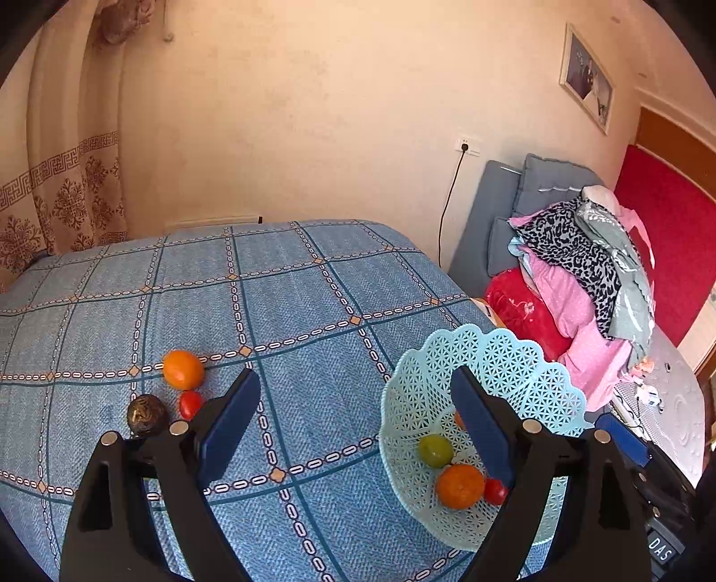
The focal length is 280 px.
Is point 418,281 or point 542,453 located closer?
point 542,453

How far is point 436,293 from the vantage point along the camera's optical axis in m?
0.390

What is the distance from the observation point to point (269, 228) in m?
0.472

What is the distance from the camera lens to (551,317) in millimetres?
1064

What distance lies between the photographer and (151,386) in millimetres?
200

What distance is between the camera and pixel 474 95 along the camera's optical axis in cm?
99.3

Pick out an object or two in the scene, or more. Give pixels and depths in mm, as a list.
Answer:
- light blue lattice basket (528, 376): 246 mm
- small red tomato (189, 404): 184 mm
- dark round fruit (146, 413): 162 mm

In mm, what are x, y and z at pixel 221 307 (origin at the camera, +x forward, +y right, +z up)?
(296, -156, -14)

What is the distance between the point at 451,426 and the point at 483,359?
0.265 ft

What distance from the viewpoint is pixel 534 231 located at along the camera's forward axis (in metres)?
1.186

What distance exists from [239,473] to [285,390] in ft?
0.296

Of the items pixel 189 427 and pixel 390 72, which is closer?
pixel 189 427

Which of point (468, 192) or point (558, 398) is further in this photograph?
point (468, 192)

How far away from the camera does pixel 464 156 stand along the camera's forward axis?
1201mm

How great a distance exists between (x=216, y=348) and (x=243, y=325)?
4.2 cm

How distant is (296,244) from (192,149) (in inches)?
29.39

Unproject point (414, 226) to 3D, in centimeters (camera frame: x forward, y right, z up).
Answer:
(138.0, 30.8, 35.8)

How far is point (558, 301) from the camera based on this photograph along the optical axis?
1027 millimetres
